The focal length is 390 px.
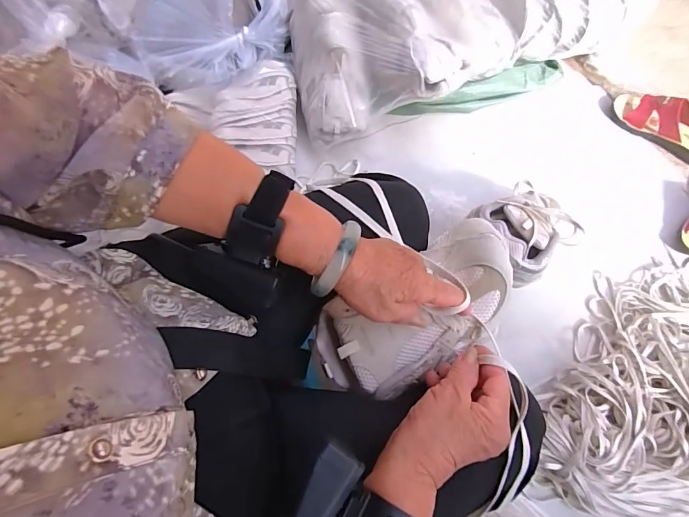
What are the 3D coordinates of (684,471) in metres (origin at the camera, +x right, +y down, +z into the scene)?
(0.528, 0.330, 0.596)

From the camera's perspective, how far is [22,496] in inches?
6.04

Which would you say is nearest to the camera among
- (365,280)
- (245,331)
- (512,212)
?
(365,280)

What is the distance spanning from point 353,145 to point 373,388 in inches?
26.13

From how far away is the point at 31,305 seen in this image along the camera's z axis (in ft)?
0.609

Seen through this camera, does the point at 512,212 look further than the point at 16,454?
Yes

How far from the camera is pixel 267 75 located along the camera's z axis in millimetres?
832

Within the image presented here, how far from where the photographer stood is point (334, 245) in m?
0.296

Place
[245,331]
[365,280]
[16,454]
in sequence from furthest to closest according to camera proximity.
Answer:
[245,331], [365,280], [16,454]

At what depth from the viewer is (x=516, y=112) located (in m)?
0.896

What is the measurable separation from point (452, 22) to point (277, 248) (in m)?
0.749

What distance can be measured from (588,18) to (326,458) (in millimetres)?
971

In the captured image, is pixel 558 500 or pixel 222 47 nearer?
pixel 558 500

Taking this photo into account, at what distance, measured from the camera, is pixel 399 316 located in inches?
12.70

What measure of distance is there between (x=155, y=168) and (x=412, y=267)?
0.639 ft

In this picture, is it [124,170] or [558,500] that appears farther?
[558,500]

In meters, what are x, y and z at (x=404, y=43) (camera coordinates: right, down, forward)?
(0.118, -0.420, 0.752)

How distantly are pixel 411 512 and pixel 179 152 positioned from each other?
0.270m

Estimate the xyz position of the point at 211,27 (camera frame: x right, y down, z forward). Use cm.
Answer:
(-26.3, -46.1, 78.6)

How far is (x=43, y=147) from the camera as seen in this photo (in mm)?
220

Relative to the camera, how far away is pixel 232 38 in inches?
32.22

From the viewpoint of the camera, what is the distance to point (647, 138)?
0.833 meters

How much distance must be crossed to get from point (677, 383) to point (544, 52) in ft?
2.372
